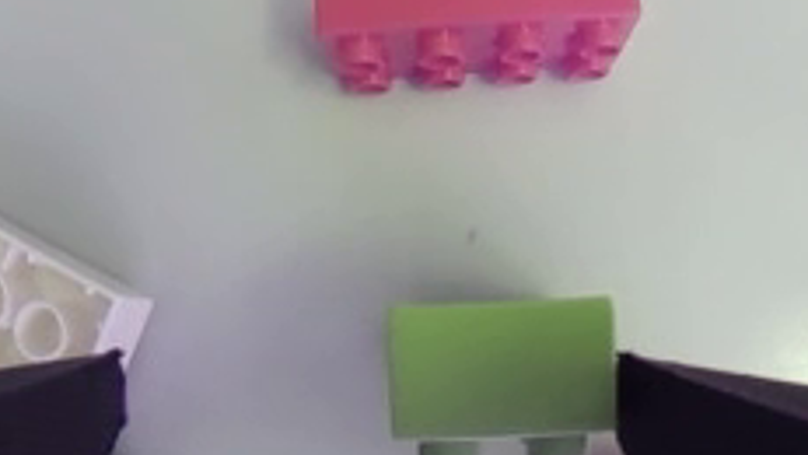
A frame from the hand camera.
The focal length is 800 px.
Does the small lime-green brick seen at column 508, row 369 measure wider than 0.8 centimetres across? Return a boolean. True
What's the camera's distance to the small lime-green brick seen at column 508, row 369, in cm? Roughly 10.6 centimetres
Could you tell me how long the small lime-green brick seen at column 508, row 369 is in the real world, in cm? Roughly 3.1 centimetres
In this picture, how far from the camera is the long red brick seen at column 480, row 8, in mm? Roughly 149 millimetres
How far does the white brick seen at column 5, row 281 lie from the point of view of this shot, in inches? Roughly 6.3 inches
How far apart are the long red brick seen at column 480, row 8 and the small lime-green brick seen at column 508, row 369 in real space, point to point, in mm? Roughly 72 millimetres
